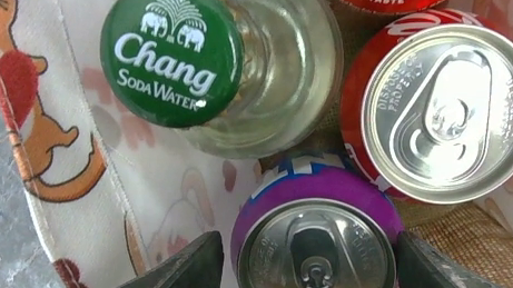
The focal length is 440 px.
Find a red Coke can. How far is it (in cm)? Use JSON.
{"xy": [450, 112], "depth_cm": 12.4}
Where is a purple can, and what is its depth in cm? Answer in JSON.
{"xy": [316, 270], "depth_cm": 13.1}
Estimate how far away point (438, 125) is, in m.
0.125
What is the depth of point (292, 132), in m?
0.126
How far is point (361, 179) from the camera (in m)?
0.142
